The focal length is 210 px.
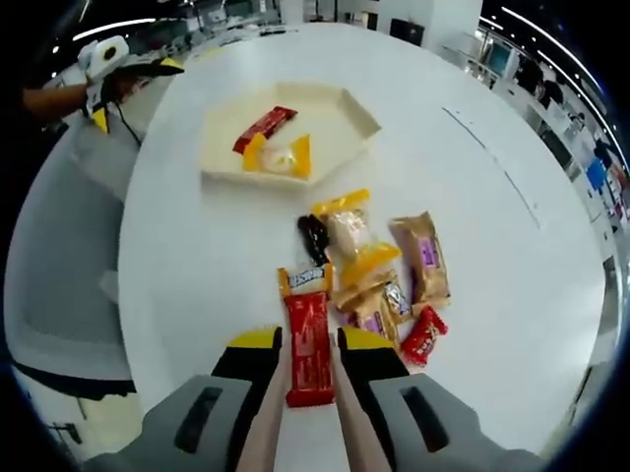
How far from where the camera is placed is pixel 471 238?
0.176 metres

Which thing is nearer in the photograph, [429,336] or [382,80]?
[429,336]

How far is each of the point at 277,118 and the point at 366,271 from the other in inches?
8.31

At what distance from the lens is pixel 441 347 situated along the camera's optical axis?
0.134 meters

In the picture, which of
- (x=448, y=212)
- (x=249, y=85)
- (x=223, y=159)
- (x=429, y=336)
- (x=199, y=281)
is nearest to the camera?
(x=429, y=336)

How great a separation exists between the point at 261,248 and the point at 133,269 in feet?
0.522

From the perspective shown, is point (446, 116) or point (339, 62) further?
point (339, 62)

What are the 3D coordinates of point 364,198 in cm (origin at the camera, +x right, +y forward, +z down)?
(4.5, 17.3, -3.4)

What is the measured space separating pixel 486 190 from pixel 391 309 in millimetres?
225

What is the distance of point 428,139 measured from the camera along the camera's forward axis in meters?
0.244

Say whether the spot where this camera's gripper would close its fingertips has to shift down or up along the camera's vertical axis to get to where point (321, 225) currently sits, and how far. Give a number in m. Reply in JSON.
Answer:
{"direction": "up", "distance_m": 0.065}

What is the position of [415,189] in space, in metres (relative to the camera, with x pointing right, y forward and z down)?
(0.113, 0.203, -0.053)

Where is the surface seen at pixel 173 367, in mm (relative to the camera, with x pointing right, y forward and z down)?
(-124, 130, 116)

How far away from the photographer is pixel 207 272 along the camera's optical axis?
0.169 m

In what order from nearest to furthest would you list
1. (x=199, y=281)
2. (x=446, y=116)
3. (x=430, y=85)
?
(x=199, y=281), (x=446, y=116), (x=430, y=85)

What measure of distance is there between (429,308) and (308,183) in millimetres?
141

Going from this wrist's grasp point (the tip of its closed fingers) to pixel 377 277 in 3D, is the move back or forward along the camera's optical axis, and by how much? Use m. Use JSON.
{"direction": "forward", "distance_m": 0.023}

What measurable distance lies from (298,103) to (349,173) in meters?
0.156

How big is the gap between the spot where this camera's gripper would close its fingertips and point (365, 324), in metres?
0.027

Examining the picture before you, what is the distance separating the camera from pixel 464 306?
0.148 meters

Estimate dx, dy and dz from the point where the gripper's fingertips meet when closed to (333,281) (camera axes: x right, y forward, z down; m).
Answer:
(0.004, 0.024, -0.023)

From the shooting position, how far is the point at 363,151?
0.742 feet

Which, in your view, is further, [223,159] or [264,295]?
[223,159]

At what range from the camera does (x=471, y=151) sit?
238 mm

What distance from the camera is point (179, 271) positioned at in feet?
0.553

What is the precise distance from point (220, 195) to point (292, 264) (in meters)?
0.110

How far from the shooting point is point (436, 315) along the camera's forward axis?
136 millimetres
